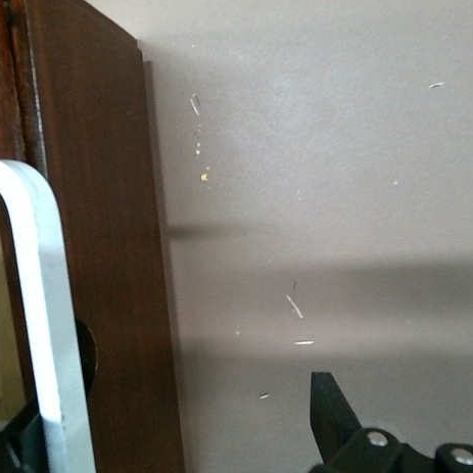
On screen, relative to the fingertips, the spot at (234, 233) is higher.
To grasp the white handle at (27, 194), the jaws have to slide left.
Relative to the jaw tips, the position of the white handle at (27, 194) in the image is higher.
